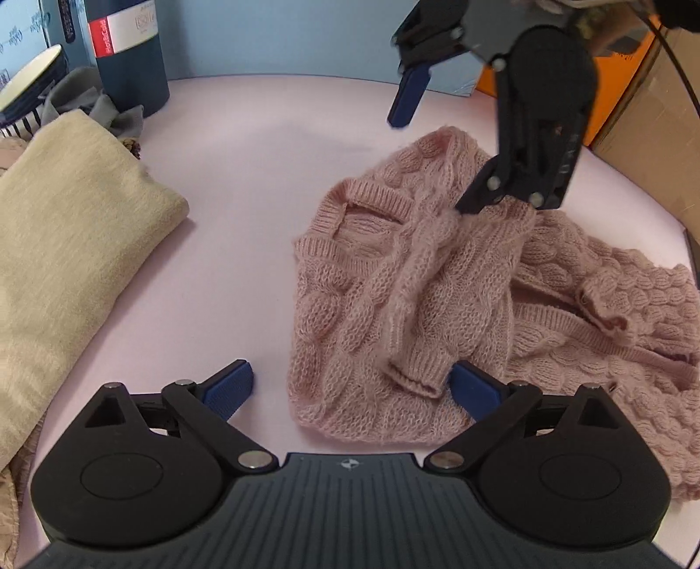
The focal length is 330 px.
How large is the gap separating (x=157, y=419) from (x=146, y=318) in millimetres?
114

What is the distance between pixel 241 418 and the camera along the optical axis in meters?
0.16

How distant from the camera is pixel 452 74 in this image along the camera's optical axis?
0.30 metres

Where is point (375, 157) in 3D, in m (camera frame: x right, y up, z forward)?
(0.019, 0.104, 0.247)

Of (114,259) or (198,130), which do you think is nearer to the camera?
(114,259)

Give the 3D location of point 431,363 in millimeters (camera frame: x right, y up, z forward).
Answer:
(38, -36, 149)

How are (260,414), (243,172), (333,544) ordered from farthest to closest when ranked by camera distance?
(243,172) → (260,414) → (333,544)

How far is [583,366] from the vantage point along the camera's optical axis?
6.64 inches

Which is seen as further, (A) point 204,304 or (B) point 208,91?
(B) point 208,91

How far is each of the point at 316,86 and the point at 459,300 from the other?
0.27m

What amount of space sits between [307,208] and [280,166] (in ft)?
0.15

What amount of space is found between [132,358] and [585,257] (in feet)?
1.06

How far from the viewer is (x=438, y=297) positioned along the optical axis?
161 mm

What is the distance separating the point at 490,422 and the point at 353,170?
0.678ft

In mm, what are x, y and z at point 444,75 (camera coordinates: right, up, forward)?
(103, 238, 300)

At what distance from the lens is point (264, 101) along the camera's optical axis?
0.27 metres

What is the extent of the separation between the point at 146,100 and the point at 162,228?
0.618 ft

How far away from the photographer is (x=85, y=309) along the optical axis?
14.9 cm

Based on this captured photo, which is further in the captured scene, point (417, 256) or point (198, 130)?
point (198, 130)

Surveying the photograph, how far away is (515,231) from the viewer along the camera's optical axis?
6.91 inches

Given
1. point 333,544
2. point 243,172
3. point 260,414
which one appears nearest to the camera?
point 333,544

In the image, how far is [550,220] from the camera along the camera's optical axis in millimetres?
211

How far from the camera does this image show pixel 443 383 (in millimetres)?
145
